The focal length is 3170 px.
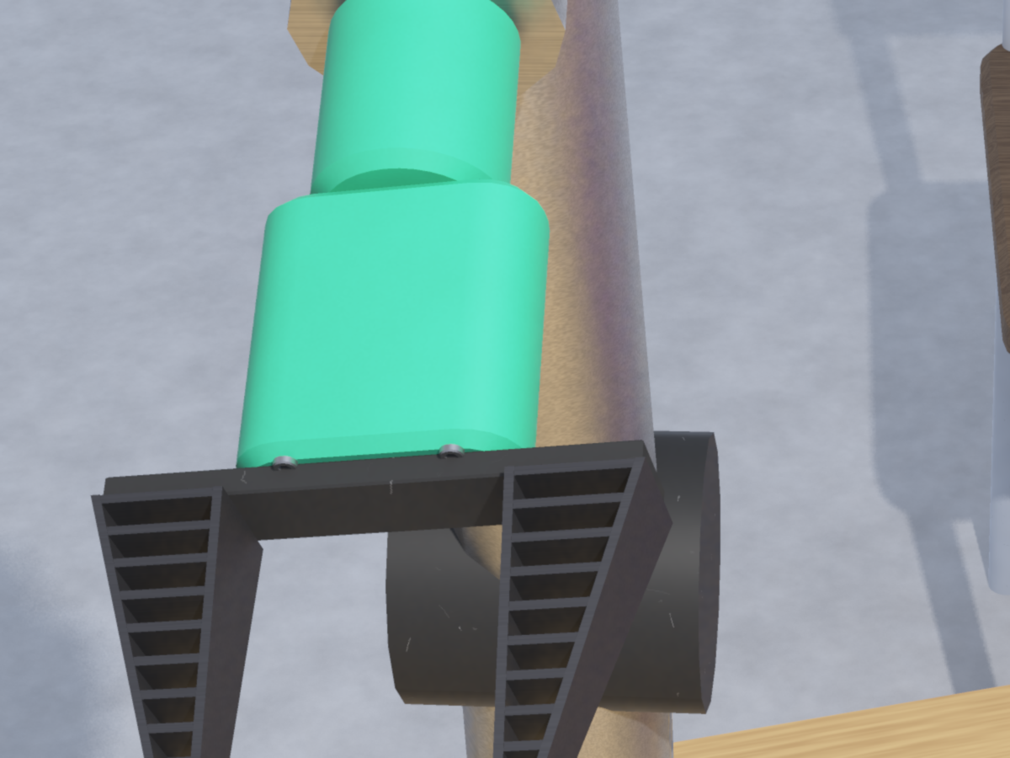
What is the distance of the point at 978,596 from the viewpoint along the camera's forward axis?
2435 millimetres

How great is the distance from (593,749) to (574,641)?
306 millimetres

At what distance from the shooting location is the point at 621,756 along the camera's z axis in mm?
896

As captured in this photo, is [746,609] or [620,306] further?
[746,609]

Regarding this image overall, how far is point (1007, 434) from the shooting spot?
2.359 meters

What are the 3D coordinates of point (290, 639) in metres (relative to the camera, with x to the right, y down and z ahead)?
(-0.165, 0.200, 2.441)

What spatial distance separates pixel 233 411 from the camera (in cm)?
272.9

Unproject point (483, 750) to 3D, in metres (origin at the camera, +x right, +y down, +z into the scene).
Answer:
(-0.006, 0.106, 0.905)

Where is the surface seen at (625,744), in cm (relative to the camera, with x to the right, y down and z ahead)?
(3.4, 10.3, 89.5)

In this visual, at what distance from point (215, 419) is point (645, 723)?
1847 mm

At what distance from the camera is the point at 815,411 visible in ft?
8.773

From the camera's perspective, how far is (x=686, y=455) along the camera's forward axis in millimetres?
868

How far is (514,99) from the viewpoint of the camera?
673mm

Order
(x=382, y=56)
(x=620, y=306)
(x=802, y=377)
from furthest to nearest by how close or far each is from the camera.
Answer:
(x=802, y=377)
(x=620, y=306)
(x=382, y=56)

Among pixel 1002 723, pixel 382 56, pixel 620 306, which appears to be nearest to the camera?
pixel 382 56

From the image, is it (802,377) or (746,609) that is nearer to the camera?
(746,609)

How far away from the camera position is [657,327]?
2.807m

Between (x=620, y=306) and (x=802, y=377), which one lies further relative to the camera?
(x=802, y=377)

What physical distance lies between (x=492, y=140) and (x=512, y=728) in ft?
0.434

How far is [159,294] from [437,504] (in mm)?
2309

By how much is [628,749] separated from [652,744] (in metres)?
0.010

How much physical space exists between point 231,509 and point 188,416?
2111 millimetres

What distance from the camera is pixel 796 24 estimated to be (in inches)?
130.54
